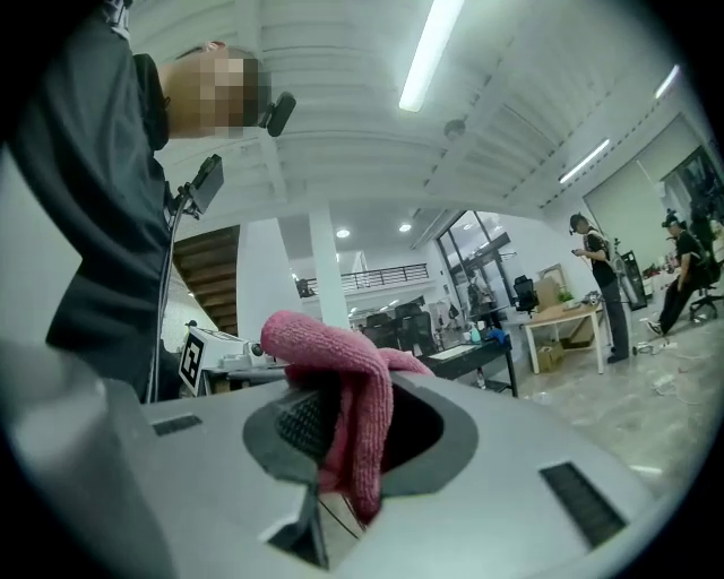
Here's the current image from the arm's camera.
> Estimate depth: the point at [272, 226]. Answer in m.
Looks like 2.93 m.
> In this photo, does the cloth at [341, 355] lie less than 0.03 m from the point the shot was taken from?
No
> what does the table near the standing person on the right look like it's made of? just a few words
light-colored wood
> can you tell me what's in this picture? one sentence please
a gripper holds a pink cloth in a bright white room with desks, office chairs and a few people around, one of them standing close by on the left.
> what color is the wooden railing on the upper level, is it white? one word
black
